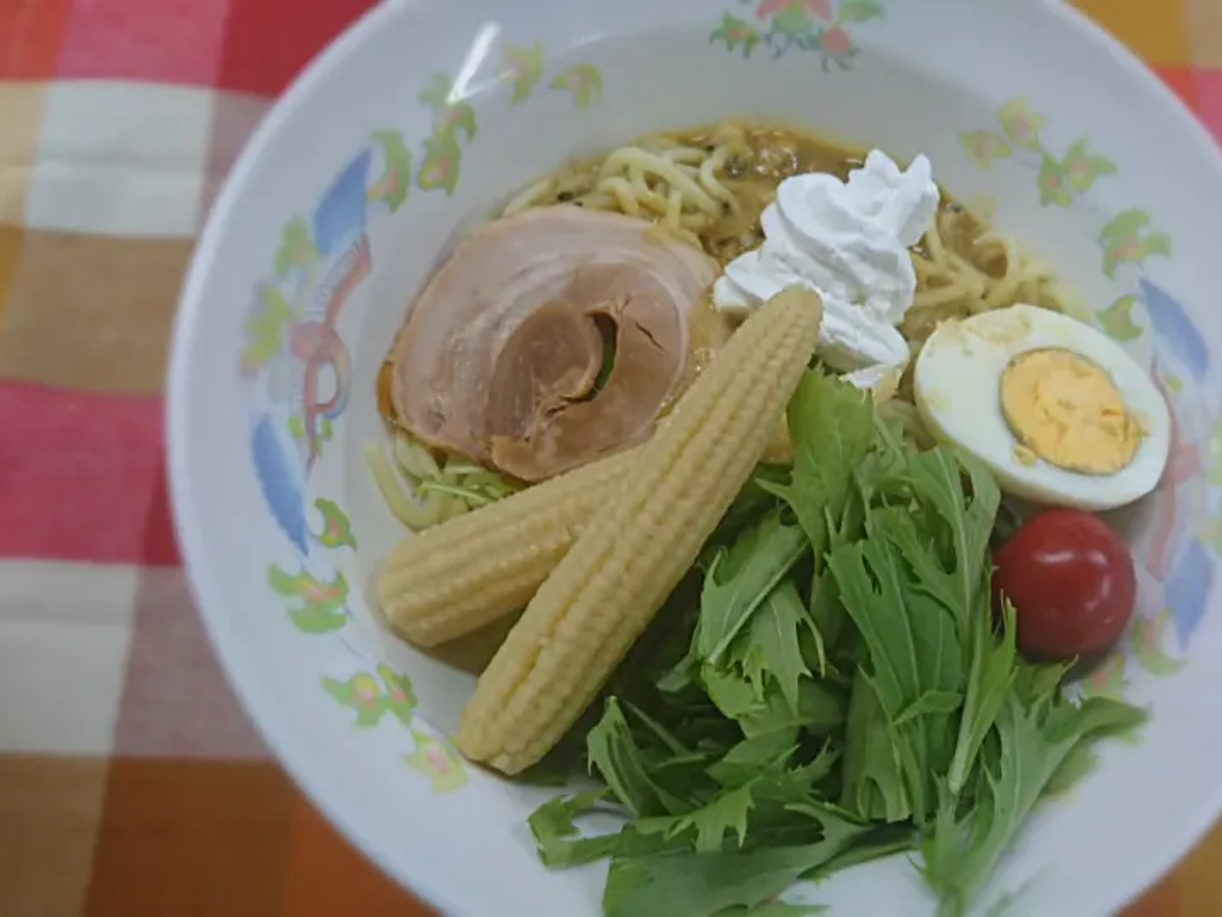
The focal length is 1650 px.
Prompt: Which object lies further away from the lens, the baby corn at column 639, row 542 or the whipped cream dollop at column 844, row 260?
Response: The farther one is the whipped cream dollop.

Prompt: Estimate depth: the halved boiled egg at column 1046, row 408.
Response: Roughly 33.7 centimetres from the viewpoint.

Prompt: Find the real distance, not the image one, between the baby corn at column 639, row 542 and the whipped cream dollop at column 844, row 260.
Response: About 8.8 centimetres, straight-line.

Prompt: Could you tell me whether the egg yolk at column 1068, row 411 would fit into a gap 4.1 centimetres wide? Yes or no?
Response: Yes.

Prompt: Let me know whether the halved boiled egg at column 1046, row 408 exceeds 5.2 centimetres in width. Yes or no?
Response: No.

